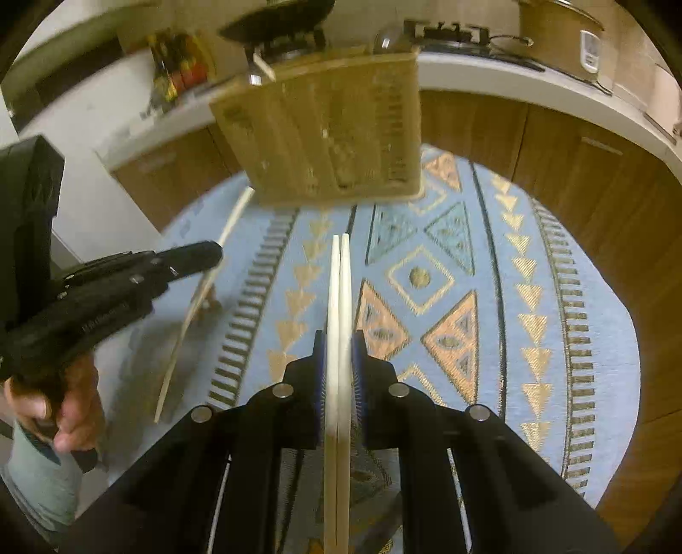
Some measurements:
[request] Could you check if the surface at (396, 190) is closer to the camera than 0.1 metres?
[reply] no
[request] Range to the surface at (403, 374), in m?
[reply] 0.167 metres
